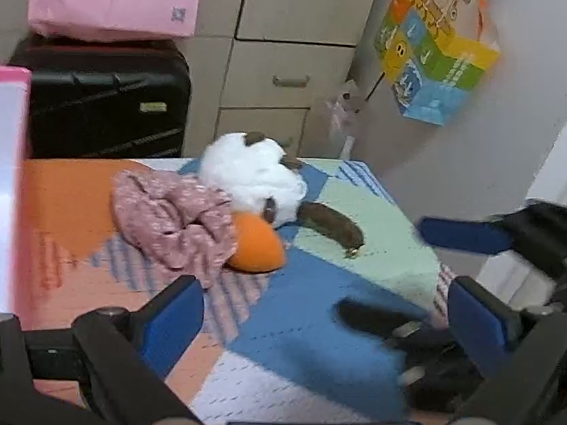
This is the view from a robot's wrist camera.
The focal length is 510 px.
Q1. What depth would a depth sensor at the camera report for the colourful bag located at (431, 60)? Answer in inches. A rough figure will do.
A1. 35 in

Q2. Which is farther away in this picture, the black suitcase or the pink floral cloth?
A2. the black suitcase

